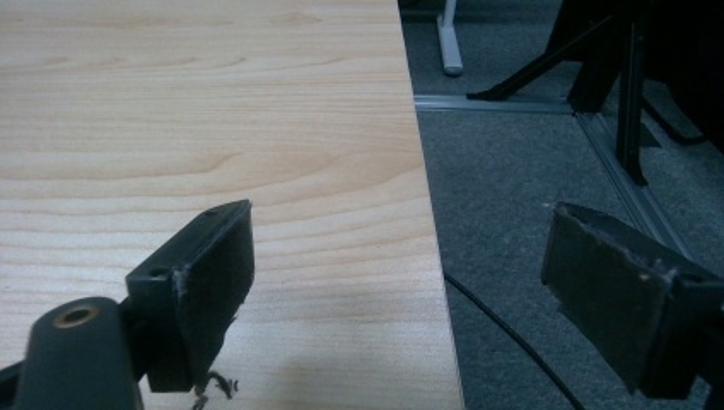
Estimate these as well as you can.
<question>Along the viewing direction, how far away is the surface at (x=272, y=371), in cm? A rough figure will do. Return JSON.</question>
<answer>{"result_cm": 12}</answer>
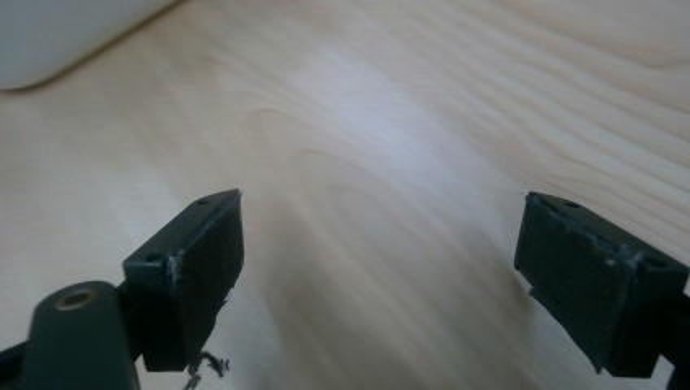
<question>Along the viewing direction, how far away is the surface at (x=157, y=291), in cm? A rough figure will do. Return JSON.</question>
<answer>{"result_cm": 6}</answer>
